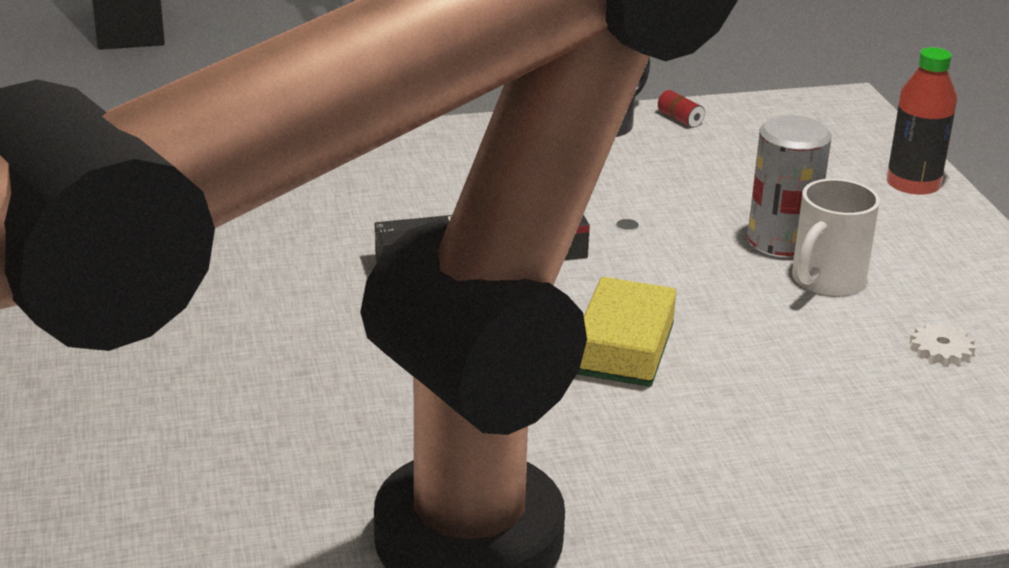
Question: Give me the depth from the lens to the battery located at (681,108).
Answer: Somewhere near 5.8 feet.

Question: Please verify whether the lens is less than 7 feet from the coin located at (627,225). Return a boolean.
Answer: true

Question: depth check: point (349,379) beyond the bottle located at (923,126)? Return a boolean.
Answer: false

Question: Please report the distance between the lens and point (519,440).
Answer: About 3.6 feet.

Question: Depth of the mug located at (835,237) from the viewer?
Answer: I'd estimate 4.7 feet.

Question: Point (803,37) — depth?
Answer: 12.3 feet.

